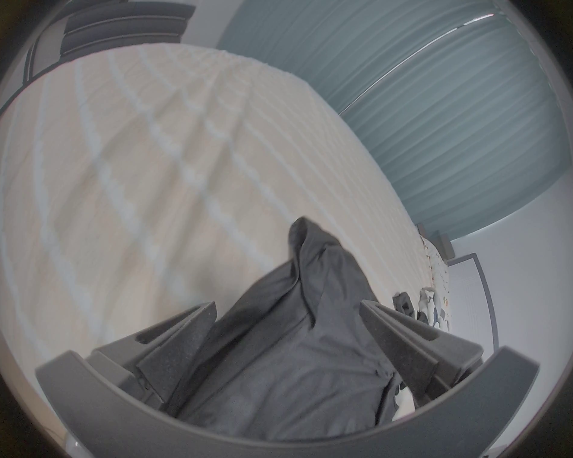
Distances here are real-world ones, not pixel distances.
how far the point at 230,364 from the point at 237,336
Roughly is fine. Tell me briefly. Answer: Best guess: 26 millimeters.
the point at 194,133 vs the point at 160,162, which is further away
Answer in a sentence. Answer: The point at 194,133 is the farther one.
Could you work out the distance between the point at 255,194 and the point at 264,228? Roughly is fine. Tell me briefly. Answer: About 46 millimeters.
